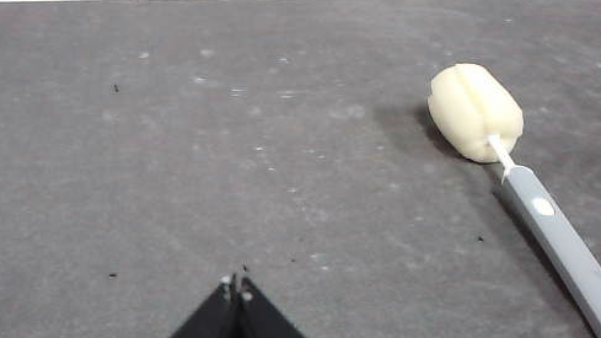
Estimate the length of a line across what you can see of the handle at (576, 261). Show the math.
True size ≈ 1.9 cm
Opposite edges: (559, 273), (590, 253)
Apparent size = √((590 − 559)² + (273 − 253)²) = 37 px
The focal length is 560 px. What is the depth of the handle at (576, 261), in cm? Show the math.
Distance from the camera = focal length × true size ÷ apparent size = 560 × 1.9 ÷ 37 = 28.8 cm
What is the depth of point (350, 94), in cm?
50.8
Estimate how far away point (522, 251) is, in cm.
33.0
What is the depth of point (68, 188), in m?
0.368
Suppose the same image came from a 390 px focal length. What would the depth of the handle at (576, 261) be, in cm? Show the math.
Distance from the camera = focal length × true size ÷ apparent size = 390 × 1.9 ÷ 37 = 20.0 cm
